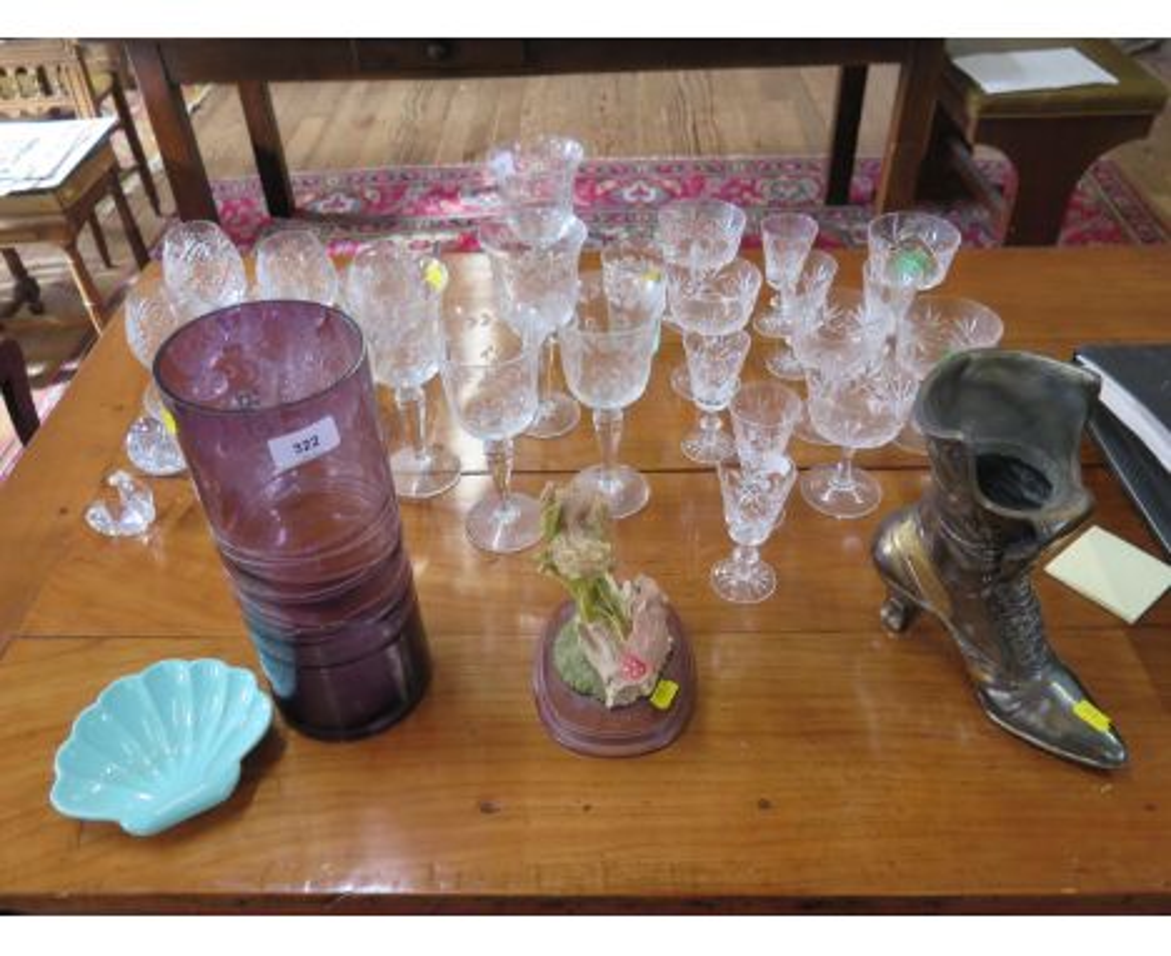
(1) Straight-line distance, the amethyst glass vase at <301, 506> to the turquoise shell dish at <161, 744>? I need it in inches. A rough figure will do. Format: JSON
Solution: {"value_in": 6}
(2) How far from the camera would you say the cut glass wine goblet at <494, 419> is? I need it in inches. A rough figure will do. Format: JSON
Solution: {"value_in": 36}
(3) If I drew a straight line from the cut glass wine goblet at <494, 419> to point <271, 324>, how long would it be? I need it in inches. A rough figure will do. Format: JSON
Solution: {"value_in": 6}
(4) Which object, the turquoise shell dish or the stemmed glass at <404, 351>, has more distance to the camera? Format: JSON
Solution: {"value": "stemmed glass"}
